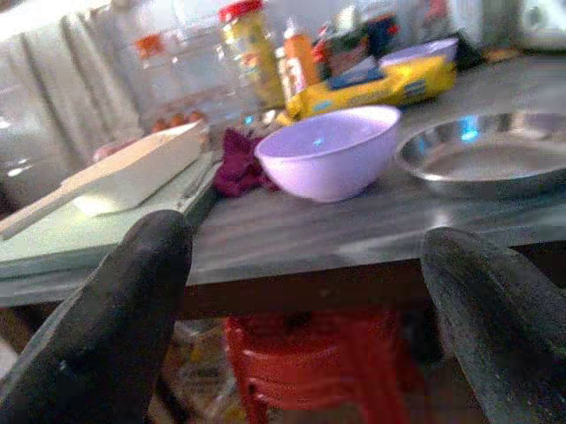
In this image, the depth of the point at (x=515, y=283) is roughly 7 centimetres.
Of the point at (x=46, y=148) and the point at (x=543, y=83), the one sitting further away is the point at (x=46, y=148).
The distance between the camera and the point at (x=406, y=173) comes out to 33 centimetres.
Out of the point at (x=400, y=159) and the point at (x=263, y=49), closest to the camera is the point at (x=400, y=159).
From the viewpoint of this photo, the point at (x=225, y=395) is 91 centimetres away.
The vector from the point at (x=263, y=49) to the point at (x=225, y=395) has a length of 83 centimetres.
The point at (x=543, y=83) and the point at (x=515, y=283) sit about 53 centimetres from each other.
